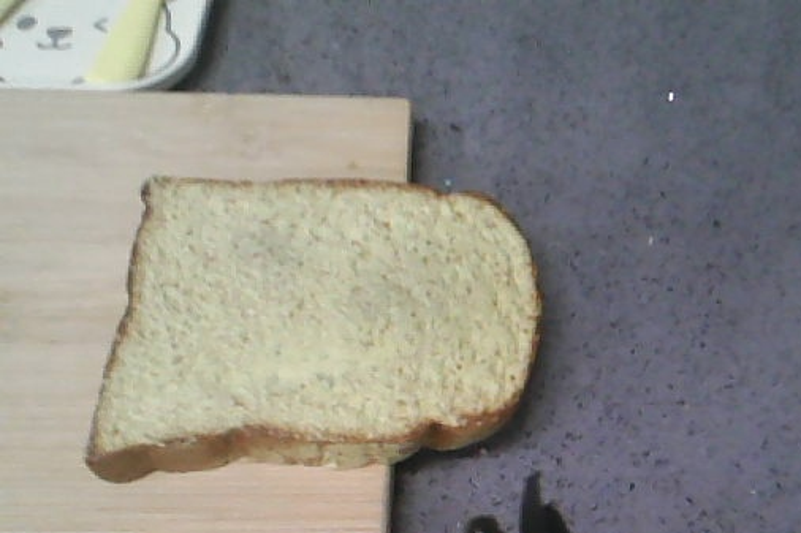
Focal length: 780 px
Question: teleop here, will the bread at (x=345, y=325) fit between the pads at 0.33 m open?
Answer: Yes.

